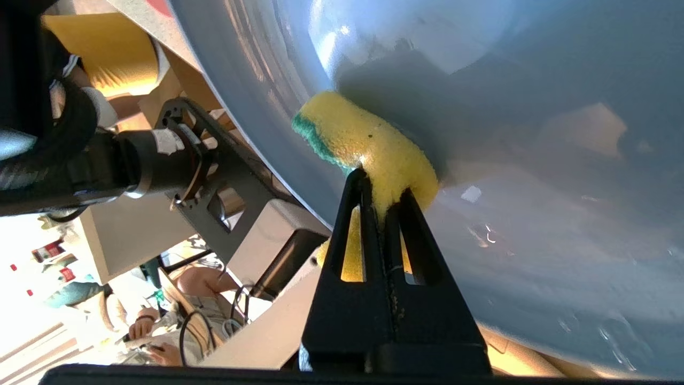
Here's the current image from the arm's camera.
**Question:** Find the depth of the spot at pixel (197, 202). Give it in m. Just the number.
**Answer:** 0.502

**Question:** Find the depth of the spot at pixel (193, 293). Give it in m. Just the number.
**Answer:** 1.883

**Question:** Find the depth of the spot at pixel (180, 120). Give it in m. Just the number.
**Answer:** 0.484

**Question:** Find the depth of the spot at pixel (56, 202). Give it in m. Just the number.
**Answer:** 0.338

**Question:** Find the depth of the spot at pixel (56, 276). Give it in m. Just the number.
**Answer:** 1.384

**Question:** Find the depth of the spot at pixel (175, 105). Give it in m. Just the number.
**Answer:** 0.484

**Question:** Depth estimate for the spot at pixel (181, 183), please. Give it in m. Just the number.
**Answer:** 0.463

